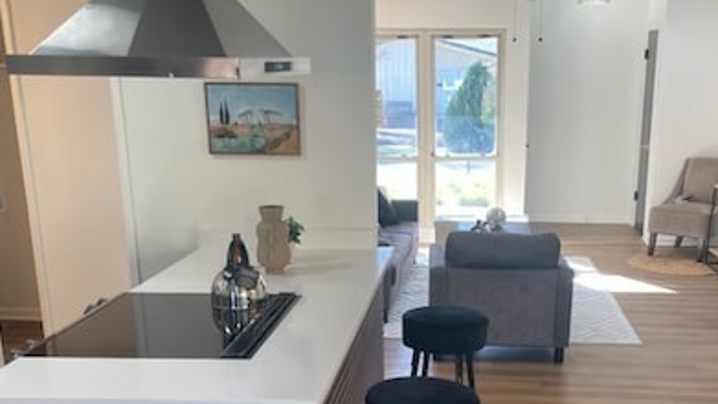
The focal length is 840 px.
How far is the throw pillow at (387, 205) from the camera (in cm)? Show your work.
Edges: (377, 187), (388, 226)
Actual size ≈ 37.6 cm
Apparent size = √((388 - 377)² + (226 - 187)²) = 41 px
Depth = focal length · actual size / apparent size = 840 · 37.6 / 41 = 770.3 cm
